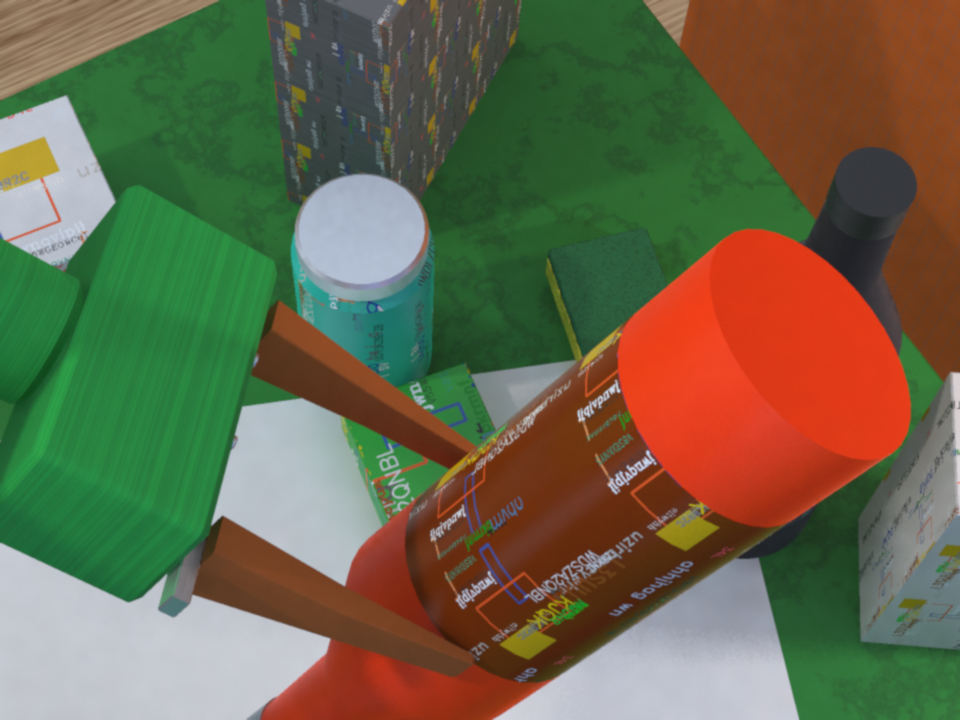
Need the closer of pixel (432,531) and the jar near (368,273) to the camera.
pixel (432,531)
I'm trying to figure out how much farther back pixel (866,615) is than pixel (825,401). Any idea?
39.3 centimetres
what is distance of pixel (676,146) to the camera
102.0 centimetres
